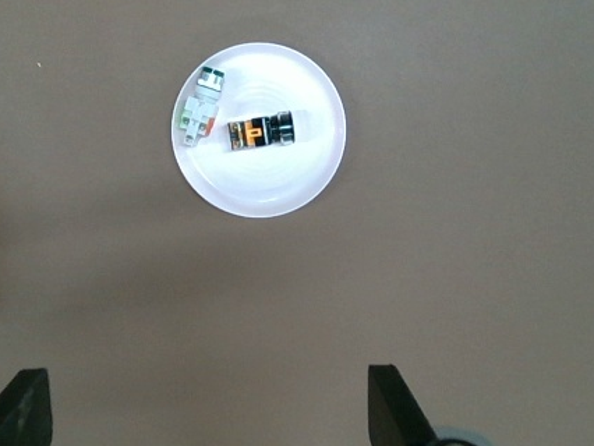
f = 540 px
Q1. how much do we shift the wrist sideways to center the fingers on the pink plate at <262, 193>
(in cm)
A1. Right 3.5 cm.

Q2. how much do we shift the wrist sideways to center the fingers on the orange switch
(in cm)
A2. Right 3.3 cm.

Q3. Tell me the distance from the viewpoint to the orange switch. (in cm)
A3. 55.4 cm.

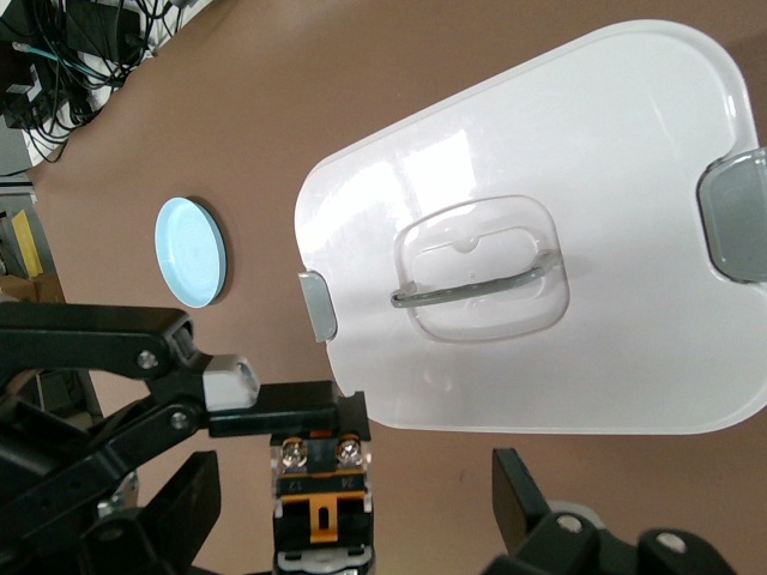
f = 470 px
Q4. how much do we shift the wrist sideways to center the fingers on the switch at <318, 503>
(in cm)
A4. Left 1.1 cm.

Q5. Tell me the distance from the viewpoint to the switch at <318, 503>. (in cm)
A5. 14.6 cm.

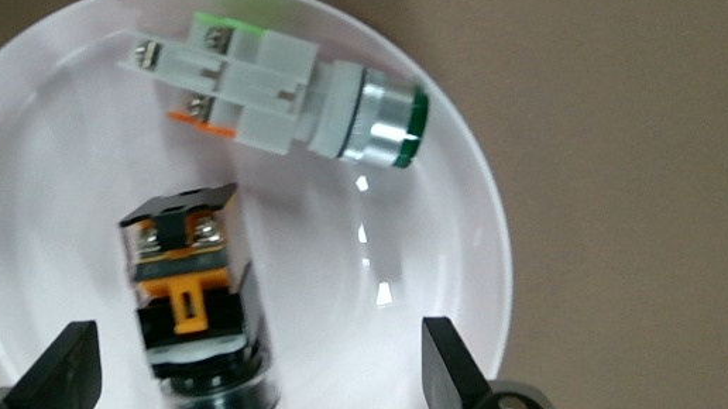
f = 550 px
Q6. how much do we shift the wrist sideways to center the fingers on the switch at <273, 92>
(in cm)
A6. Right 0.5 cm.

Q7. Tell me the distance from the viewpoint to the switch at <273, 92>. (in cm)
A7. 14.1 cm.

